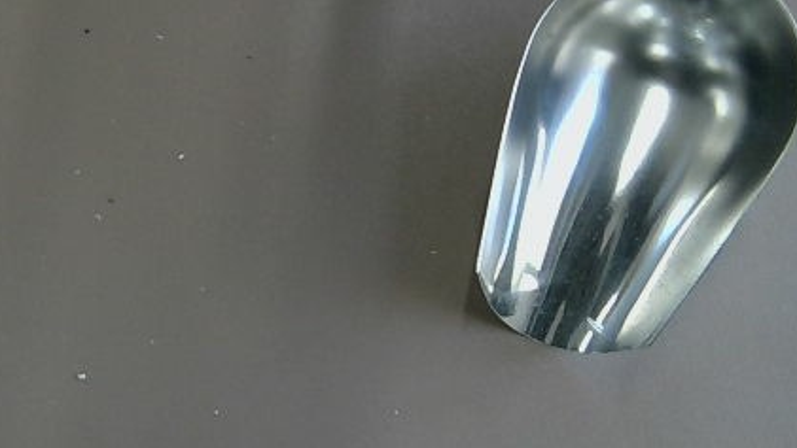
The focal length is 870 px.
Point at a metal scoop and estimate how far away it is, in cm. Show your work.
Position in the image: (642, 155)
Opposite edges: (551, 3), (796, 125)
Span in pixels = sqrt((796 - 551)^2 + (125 - 3)^2) = 274 px
Physical span ≈ 9.4 cm
Distance = focal length * physical span / span in pixels = 870 * 9.4 / 274 = 29.8 cm
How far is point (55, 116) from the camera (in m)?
0.362
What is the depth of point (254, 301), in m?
0.346
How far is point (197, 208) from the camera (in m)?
0.352
